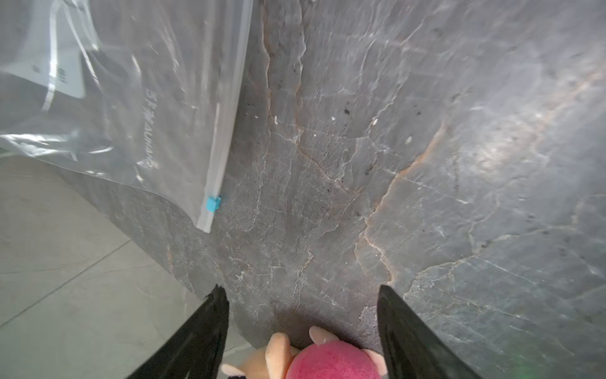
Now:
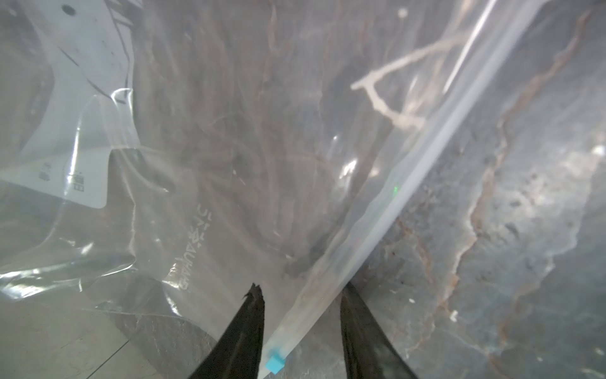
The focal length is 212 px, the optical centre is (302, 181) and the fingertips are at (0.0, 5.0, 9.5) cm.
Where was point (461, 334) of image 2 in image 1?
[282, 132]
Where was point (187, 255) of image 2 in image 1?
[147, 133]
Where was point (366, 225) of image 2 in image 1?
[230, 70]
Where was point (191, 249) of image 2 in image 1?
[148, 128]
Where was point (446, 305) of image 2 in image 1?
[270, 113]
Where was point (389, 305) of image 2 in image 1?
[248, 125]
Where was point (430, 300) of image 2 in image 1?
[263, 113]
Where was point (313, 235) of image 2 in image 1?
[209, 87]
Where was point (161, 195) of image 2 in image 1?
[120, 83]
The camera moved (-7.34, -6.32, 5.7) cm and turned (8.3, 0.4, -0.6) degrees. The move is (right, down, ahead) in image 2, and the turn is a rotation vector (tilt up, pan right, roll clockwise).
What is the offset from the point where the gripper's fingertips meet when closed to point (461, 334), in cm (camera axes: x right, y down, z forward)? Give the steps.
Match in image 1: (282, 132)
Lens distortion: small
Corrected for the turn = (282, 132) rotated by (-8.3, -0.4, 0.6) degrees = (281, 163)
Shift in x = 281 - 461 = -180 px
Pixels from centre = 281 - 302 = -21 px
Depth = (focal length · move right - pixels from centre · move ahead) / shift = (212 · (-7.34) - (-21) · 5.7) / (-180) = (-1556.08 - (-119.7)) / (-180) = -1436.38 / (-180) = 8.0 cm
Right of the camera ≈ 6.0 cm
Down from the camera ≈ 5.4 cm
From the fingertips = (right, down, depth) - fingertips = (6.0, 5.4, 8.0) - (0.0, 5.0, 9.5) = (6.0, 0.4, -1.5) cm
Between the fingers? no
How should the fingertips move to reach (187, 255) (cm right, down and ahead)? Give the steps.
Match in image 1: (147, 133)
Lens distortion: small, but non-square pixels can throw off triangulation
Estimated depth ≈ 13.9 cm
Right of the camera ≈ -7.5 cm
Down from the camera ≈ 4.5 cm
From the fingertips = (right, down, depth) - fingertips = (-7.5, 4.5, 13.9) - (0.0, 5.0, 9.5) = (-7.5, -0.5, 4.4) cm
Between the fingers? no
